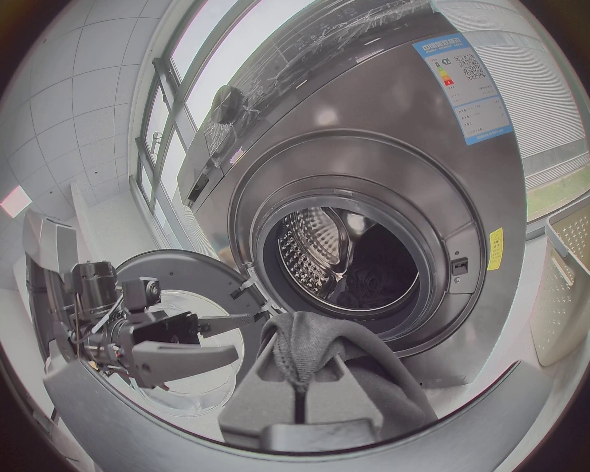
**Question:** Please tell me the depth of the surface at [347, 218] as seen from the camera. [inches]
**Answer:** 18.9 in.

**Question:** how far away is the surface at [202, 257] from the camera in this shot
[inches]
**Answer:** 12.5 in.

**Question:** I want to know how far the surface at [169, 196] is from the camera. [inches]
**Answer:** 77.8 in.

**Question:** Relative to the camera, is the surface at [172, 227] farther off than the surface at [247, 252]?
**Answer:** Yes.

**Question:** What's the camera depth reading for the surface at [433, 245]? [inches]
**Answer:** 6.0 in.

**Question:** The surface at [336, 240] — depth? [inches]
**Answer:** 21.2 in.

